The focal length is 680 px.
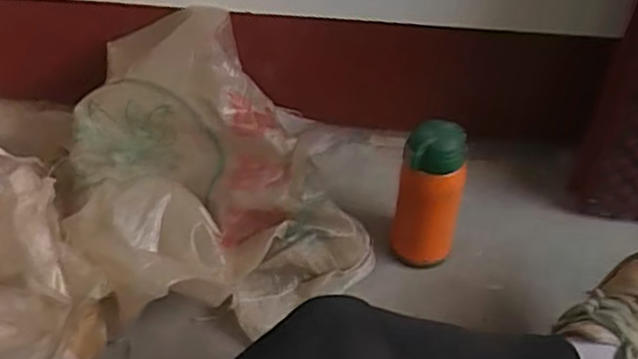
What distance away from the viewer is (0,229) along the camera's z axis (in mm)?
566

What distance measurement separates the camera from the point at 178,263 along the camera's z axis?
742mm

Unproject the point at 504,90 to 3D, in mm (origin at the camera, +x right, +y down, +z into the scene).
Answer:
(286, -137, 1033)

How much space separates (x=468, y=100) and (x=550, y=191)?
0.190 metres

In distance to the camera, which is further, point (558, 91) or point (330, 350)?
point (558, 91)

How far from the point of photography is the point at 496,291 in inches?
35.49

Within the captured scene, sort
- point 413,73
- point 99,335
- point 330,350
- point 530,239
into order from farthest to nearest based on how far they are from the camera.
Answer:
point 413,73 > point 530,239 > point 99,335 > point 330,350

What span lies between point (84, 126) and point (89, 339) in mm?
318

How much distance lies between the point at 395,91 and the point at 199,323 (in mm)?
474

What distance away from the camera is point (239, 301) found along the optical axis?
833mm

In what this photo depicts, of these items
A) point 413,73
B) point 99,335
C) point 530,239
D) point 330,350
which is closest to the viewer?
point 330,350

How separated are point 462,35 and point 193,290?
1.706 ft

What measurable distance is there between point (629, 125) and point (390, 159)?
0.364 m

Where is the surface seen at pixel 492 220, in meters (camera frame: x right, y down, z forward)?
(0.250, 0.059, 0.972)

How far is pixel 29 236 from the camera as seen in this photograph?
0.555 metres

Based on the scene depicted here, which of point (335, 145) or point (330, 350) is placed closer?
point (330, 350)

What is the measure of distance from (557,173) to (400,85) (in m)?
0.274

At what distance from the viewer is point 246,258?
84.3 cm

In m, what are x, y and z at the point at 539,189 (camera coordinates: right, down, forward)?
(0.328, 0.015, 0.998)

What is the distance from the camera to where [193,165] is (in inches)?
36.47

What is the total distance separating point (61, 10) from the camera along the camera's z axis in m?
1.056

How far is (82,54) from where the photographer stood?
1.117m
